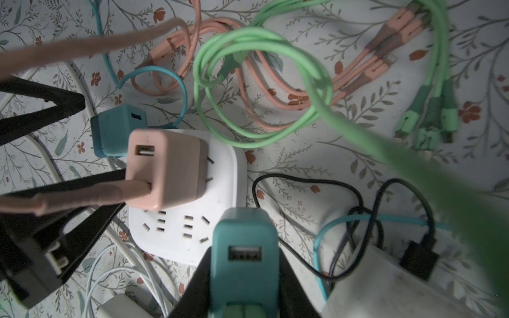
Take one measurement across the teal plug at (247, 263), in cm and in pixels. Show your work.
True size ≈ 2.6 cm
Edges: (210, 262), (279, 264)
Size in the image = √((279 − 210)² + (264 − 262)²) = 69 px
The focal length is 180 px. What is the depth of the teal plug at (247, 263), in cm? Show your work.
Depth = focal length × true size / size in the image = 180 × 2.6 / 69 = 6.8 cm
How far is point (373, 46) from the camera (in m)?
0.13
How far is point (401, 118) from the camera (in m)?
0.13
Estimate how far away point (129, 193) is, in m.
0.08
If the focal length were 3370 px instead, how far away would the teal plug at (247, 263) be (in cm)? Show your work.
Depth = focal length × true size / size in the image = 3370 × 2.6 / 69 = 127.0 cm
